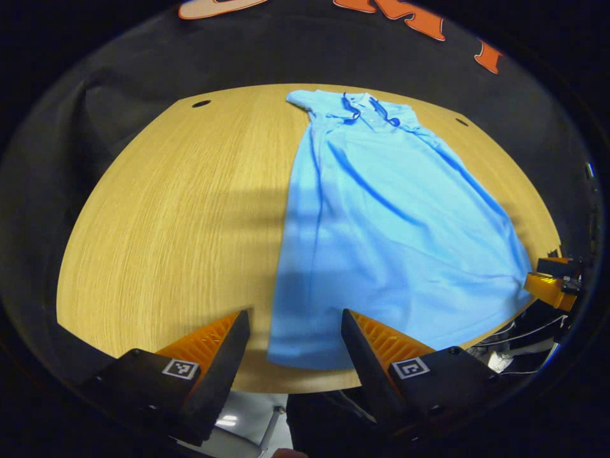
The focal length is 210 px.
Find how much deeper the surface at (x=221, y=116) is than the surface at (x=379, y=219) in this image. In inches, please. Return JSON.
Answer:
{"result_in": 5.7}
Compute the depth of the surface at (x=222, y=122) in camera coordinates. In inches, please. Return JSON.
Answer:
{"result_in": 13.0}
Tell me how far into the scene the surface at (x=162, y=172) sits, measured from the camera. In inches, please. Return JSON.
Answer:
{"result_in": 9.7}
So how far is the surface at (x=379, y=219) from the surface at (x=328, y=148), in inches? Return JSON.
Answer:
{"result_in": 5.3}
